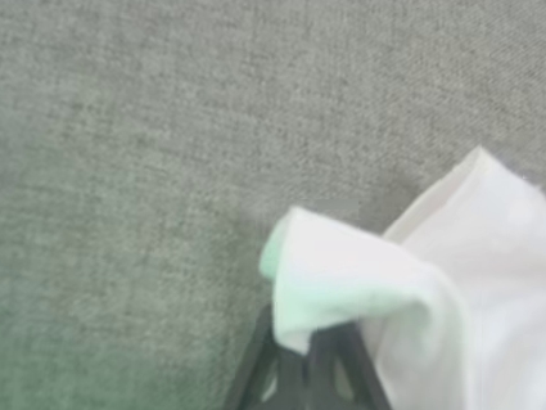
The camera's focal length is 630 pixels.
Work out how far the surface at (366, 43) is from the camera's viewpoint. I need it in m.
0.146m or so.
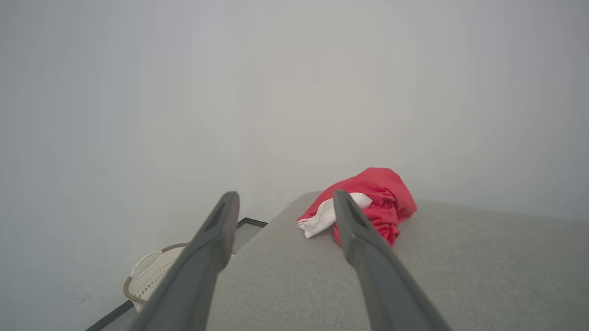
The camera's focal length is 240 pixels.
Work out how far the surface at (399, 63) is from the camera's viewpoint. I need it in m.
0.676m or so.
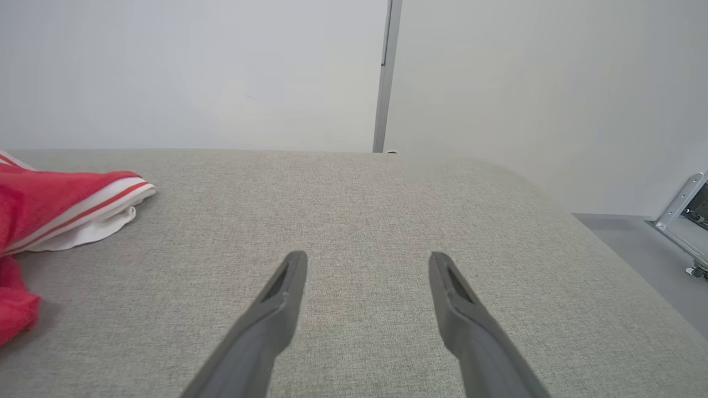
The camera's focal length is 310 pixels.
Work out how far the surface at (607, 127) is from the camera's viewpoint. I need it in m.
0.707m or so.
